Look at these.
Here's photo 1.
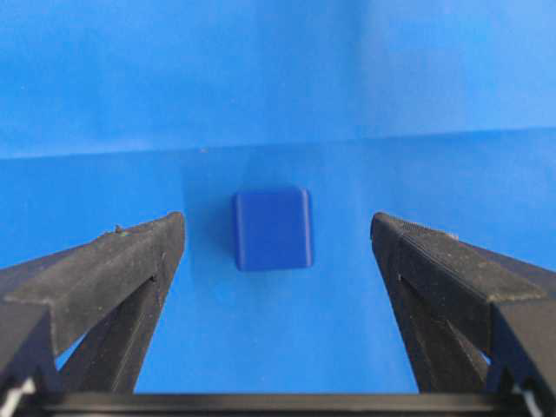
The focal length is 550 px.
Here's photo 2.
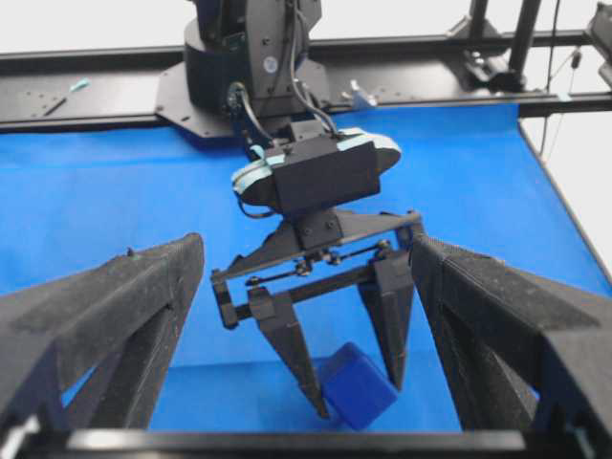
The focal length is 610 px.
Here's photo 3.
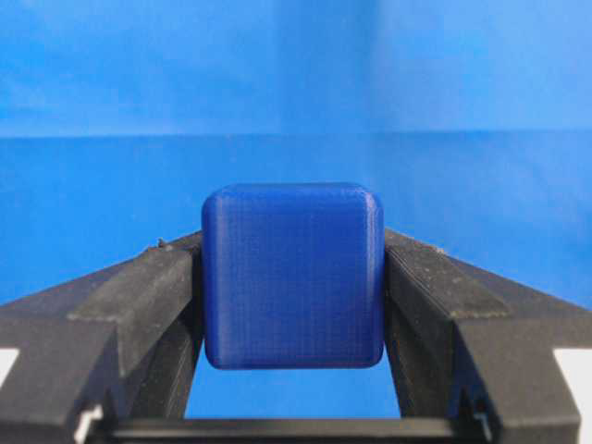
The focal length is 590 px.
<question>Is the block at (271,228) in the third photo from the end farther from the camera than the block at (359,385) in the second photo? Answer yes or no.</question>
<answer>no</answer>
